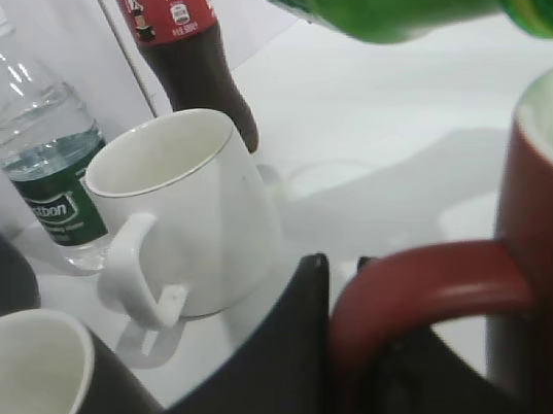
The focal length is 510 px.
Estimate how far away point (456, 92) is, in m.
0.43
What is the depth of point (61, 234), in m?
0.32
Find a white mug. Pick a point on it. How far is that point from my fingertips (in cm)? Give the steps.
Where the fingertips would meet: pixel (339, 290), depth ≈ 12.0 cm
White mug: pixel (175, 186), depth ≈ 24.4 cm
Ahead = object depth - fingertip depth = 24.4 - 12.0 = 12.4 cm
Right of the fingertips ≈ -7.6 cm
Down from the fingertips ≈ -1.7 cm
Total distance = √(ahead² + right² + down²) = √(12.4² + (-7.6)² + (-1.7)²) = 14.6 cm
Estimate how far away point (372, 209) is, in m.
0.33
